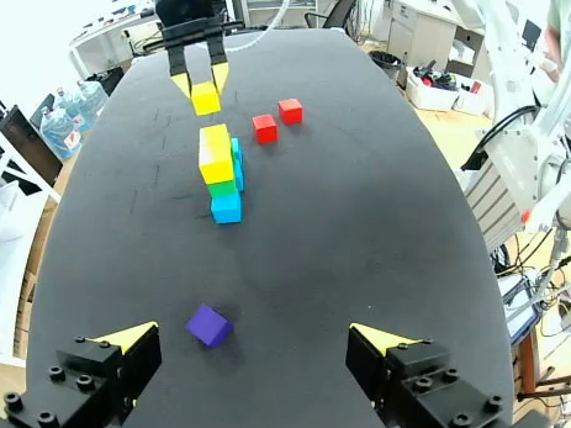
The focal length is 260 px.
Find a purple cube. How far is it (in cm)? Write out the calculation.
Location: (209, 326)
Edge pixels: (193, 315), (223, 337)
Size in the image = √((223 - 193)² + (337 - 315)²) = 37 px
Actual size ≈ 3.6 cm
Distance = focal length · actual size / size in the image = 260 · 3.6 / 37 = 25.3 cm
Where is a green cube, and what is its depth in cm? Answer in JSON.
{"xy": [225, 189], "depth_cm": 28.8}
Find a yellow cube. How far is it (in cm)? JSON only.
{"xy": [206, 102], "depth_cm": 28.5}
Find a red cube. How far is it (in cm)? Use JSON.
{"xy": [267, 131], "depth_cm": 36.0}
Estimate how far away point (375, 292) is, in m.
0.26
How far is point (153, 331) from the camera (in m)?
0.10
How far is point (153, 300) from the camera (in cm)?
28.3
